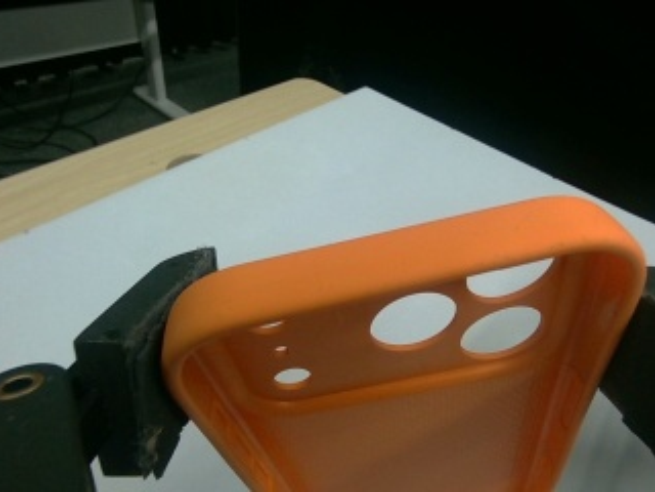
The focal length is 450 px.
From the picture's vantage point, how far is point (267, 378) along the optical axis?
0.087 meters

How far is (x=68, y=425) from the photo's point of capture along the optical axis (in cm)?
5.7

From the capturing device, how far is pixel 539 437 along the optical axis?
113mm

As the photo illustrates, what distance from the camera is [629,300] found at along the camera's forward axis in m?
0.069

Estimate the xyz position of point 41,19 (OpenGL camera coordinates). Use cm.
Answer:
(-83.1, 66.1, -134.2)

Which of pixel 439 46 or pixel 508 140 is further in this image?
pixel 439 46

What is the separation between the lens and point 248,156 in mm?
408

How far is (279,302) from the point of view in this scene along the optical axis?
65mm

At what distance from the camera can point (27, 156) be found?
145.9 centimetres

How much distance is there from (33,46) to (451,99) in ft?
4.088

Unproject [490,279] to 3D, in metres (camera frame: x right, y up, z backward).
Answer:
(0.123, -0.026, -0.329)

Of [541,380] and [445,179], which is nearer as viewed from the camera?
[541,380]

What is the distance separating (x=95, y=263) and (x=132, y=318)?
25.9 centimetres

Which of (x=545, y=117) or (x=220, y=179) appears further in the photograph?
(x=545, y=117)

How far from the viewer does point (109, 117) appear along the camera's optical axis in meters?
1.671

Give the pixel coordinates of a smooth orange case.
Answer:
(402, 347)

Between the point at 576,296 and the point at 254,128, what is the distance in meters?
0.449

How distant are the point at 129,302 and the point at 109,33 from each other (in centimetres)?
174.3
